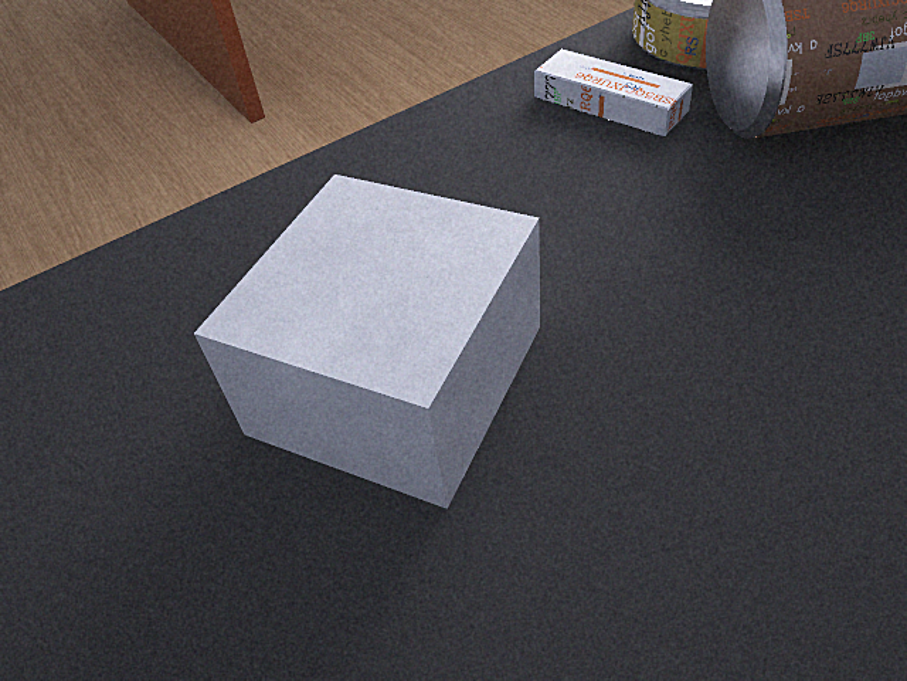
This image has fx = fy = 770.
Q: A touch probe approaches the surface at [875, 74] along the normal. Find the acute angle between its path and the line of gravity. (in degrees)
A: roughly 86 deg
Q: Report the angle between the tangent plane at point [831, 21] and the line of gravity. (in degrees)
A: roughly 39 deg
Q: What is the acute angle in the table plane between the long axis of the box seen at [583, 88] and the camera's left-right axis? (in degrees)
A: roughly 37 deg
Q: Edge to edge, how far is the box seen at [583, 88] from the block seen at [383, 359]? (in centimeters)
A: roughly 13.4 cm
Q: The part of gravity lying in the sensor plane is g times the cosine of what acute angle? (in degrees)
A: roughly 47 deg
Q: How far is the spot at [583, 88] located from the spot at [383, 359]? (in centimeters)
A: roughly 21.9 cm
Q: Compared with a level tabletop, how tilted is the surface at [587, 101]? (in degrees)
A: roughly 90 deg
